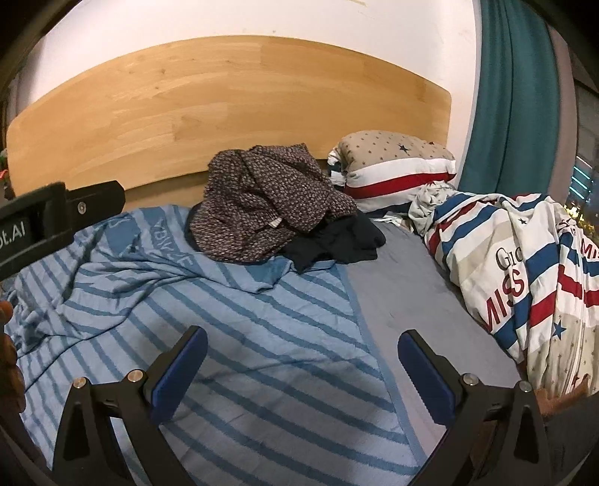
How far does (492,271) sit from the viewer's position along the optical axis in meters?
0.296

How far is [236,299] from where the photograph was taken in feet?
1.154

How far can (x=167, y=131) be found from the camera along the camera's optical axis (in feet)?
1.343

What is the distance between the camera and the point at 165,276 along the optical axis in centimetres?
35.9

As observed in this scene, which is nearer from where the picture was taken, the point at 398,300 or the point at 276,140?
the point at 398,300

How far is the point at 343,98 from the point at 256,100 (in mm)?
239

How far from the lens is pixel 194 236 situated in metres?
0.396

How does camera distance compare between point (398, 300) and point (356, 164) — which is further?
point (356, 164)

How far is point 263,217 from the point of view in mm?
412

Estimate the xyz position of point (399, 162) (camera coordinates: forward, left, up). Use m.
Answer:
(0.485, -0.241, 0.220)

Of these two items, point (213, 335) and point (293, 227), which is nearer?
point (213, 335)

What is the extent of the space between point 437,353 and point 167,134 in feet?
2.204

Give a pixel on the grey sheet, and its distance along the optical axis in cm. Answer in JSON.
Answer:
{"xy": [412, 292], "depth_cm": 36.7}

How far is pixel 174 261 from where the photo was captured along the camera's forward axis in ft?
1.217

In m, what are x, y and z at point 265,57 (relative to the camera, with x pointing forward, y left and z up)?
(0.389, 0.080, 0.462)

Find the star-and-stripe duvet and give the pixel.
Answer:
(524, 280)

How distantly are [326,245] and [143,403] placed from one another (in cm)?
38.9

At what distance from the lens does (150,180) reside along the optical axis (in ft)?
1.502

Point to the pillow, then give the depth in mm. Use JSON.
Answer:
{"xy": [393, 164], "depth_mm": 485}

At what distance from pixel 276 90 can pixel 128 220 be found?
0.466m
